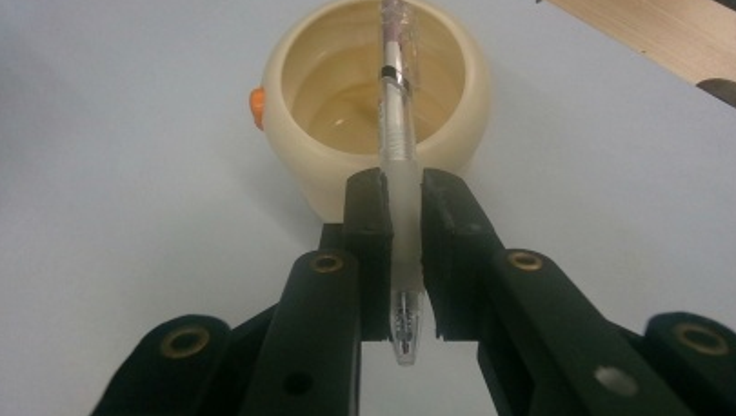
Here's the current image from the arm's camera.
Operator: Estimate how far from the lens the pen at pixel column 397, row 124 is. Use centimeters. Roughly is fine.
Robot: ~12 cm
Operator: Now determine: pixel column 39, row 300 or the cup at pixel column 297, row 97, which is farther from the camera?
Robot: pixel column 39, row 300
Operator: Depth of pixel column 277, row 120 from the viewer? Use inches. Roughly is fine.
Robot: ~6 in
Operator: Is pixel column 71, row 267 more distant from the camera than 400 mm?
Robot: no
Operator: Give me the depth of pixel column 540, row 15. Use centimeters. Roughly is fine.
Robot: ~29 cm
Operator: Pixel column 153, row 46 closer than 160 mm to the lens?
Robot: no
